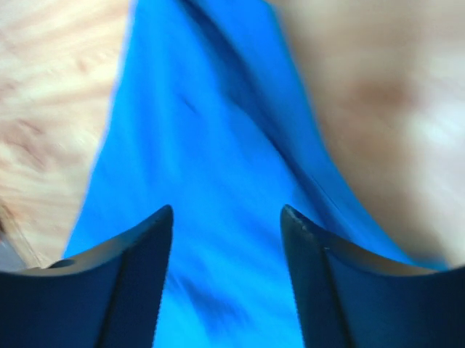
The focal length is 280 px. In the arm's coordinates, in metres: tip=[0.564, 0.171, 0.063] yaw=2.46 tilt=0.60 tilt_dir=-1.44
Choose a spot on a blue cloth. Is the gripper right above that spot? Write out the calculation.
Blue cloth: pixel (213, 138)
Going straight down, the gripper lands at: (248, 187)
Error right in the picture ≈ -0.024 m
Error up in the picture ≈ 0.028 m
Picture right, in the arm's axes = (cos(yaw), sin(yaw)) = (cos(2.46), sin(2.46)) = (-0.777, 0.630)
Picture up, in the arm's axes = (-sin(yaw), cos(yaw)) = (-0.630, -0.777)
Move = error right * picture right + error up * picture up = -0.024 * (-0.777, 0.630) + 0.028 * (-0.630, -0.777) = (0.001, -0.037) m
New position = tip + move = (0.564, 0.171) + (0.001, -0.037) = (0.565, 0.134) m
Distance to move = sqrt(0.001^2 + (-0.037)^2) = 0.037 m
Lined up (within 0.02 m)? 0.037 >= 0.02, so no
